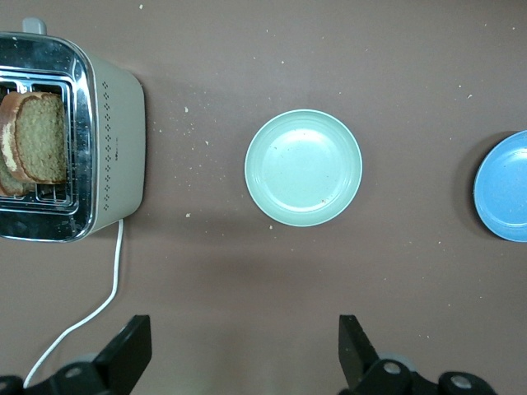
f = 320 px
To put the toaster at the image centre by turning the camera, should the camera turn right or left?
(A) right
(B) left
-> (B) left
Which direction, left or right, do you sweep the toaster to get it closer to the gripper, as the camera sees it?
(A) left
(B) right
-> (B) right
